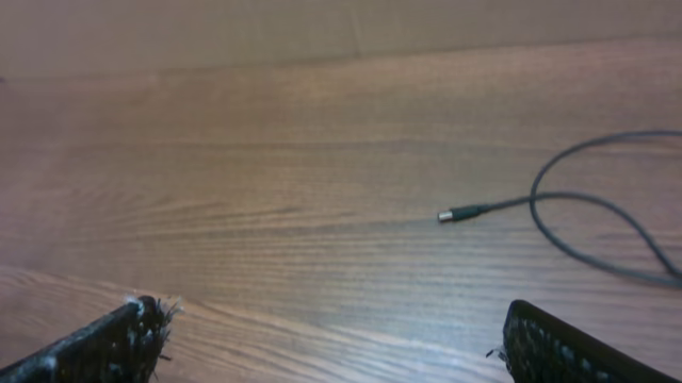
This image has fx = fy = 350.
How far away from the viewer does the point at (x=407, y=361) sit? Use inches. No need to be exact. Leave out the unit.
12
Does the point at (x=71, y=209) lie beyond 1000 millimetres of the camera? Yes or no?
no
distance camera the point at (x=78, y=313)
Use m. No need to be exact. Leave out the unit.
0.40
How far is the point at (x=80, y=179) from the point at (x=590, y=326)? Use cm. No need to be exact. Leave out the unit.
66
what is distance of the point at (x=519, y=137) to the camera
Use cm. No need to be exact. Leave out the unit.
38
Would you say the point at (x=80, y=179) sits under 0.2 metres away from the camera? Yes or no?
no
